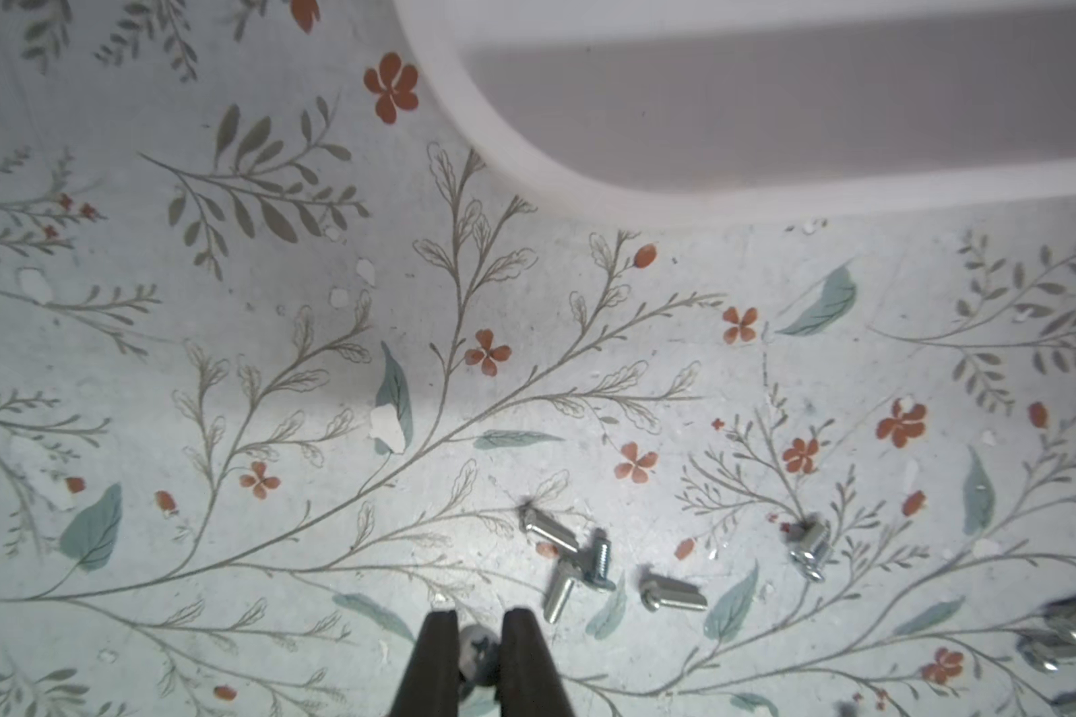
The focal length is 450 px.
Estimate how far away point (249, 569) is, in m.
0.161
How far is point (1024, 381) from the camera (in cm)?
15.0
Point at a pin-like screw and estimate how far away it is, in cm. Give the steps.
Location: (665, 592)
Edge pixels: (641, 594), (701, 593)
Apparent size = sqrt((701 - 641)^2 + (594 - 593)^2) = 60 px
Real size: about 2.2 cm
Depth = focal length * real size / apparent size = 450 * 2.2 / 60 = 16.5 cm
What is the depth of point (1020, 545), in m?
0.160
